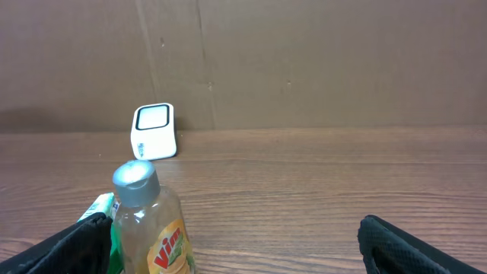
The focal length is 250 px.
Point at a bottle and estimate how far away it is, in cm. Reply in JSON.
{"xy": [149, 221], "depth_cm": 18.8}
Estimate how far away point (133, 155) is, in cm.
55.9
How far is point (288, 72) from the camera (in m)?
0.571
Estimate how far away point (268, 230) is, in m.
0.332
